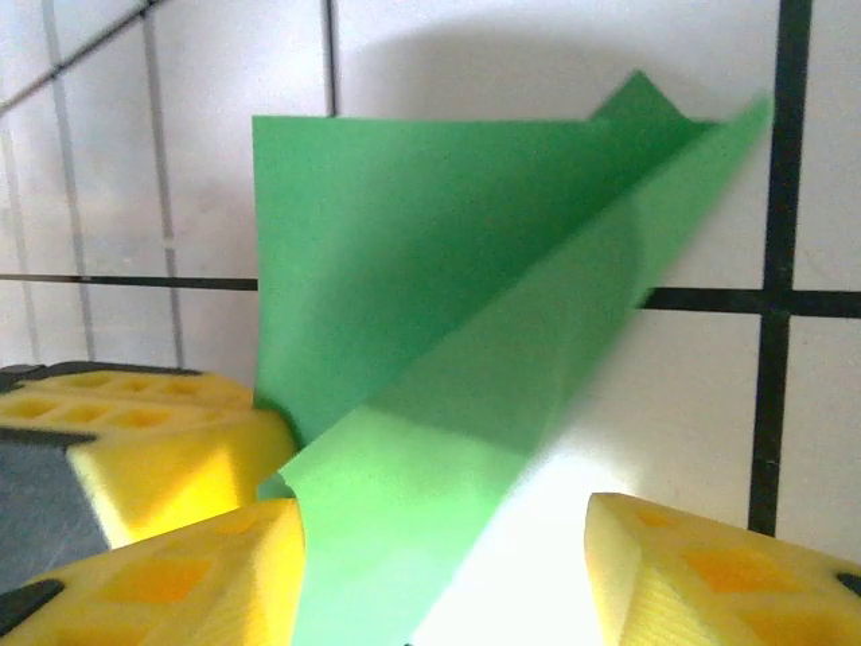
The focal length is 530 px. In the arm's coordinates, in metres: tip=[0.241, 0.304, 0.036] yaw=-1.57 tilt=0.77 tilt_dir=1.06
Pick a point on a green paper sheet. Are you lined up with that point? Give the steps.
Green paper sheet: at (455, 269)
Where the gripper would land if lowered vertically: (525, 474)
Offset right in the image ~ -0.015 m
Offset up in the image ~ 0.044 m
Image right, in the arm's axes = (cos(yaw), sin(yaw)) = (cos(-1.57), sin(-1.57)) = (0.001, -1.000)
Image up, in the arm's axes = (-sin(yaw), cos(yaw)) = (1.000, 0.001)
Move = offset right * image right + offset up * image up = -0.015 * (0.001, -1.000) + 0.044 * (1.000, 0.001) = (0.044, 0.015) m
Goal = tip + move = (0.241, 0.304) + (0.044, 0.015) = (0.285, 0.319) m
Length of the move = sqrt(0.044**2 + 0.015**2) = 0.046 m
Lined up (within 0.02 m)? 0.046 >= 0.02, so no
